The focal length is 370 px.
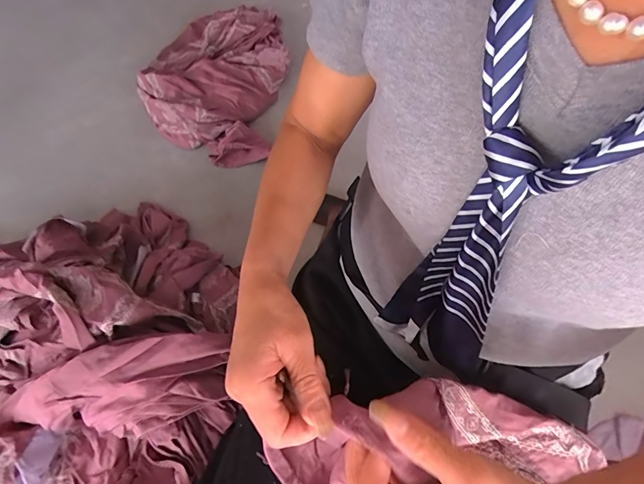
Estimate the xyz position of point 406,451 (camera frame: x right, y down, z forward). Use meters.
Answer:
(0.047, 0.116, 0.209)

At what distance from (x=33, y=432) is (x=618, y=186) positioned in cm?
73.2

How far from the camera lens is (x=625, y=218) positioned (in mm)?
176

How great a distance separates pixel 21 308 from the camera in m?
0.568

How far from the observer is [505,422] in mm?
316

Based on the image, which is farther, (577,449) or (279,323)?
(577,449)

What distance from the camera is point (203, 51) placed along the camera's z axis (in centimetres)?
108.1

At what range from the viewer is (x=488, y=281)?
241 mm

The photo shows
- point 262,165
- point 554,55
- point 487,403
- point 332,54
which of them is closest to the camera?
point 554,55

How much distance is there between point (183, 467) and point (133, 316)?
0.216 metres

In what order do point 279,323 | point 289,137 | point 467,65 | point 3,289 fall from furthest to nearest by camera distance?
point 3,289 → point 289,137 → point 279,323 → point 467,65

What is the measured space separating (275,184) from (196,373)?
0.324 meters

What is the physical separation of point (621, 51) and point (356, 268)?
11.03 inches

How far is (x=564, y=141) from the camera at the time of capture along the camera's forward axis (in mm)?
176

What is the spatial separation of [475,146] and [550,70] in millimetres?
49

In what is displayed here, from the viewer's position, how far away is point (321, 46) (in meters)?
0.277

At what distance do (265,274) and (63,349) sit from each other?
0.425 meters

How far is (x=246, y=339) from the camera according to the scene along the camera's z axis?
241 millimetres

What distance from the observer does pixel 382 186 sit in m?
0.271

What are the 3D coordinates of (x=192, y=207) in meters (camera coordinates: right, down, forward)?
(-0.315, -0.084, 0.905)

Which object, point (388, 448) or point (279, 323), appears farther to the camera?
point (279, 323)

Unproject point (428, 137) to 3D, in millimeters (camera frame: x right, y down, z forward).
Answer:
(62, -61, 218)

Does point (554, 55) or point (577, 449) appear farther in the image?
point (577, 449)
